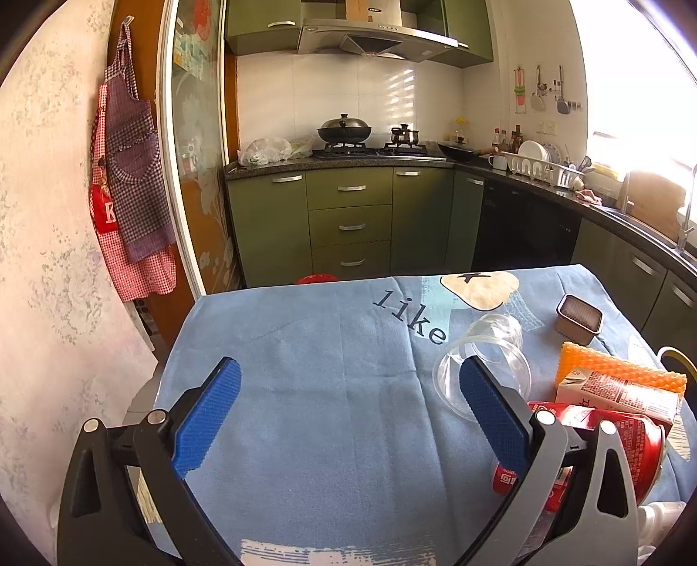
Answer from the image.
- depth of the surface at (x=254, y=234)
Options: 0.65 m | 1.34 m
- 1.34 m
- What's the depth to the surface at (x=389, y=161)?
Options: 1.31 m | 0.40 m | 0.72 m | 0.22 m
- 1.31 m
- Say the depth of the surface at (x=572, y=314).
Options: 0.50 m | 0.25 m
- 0.25 m
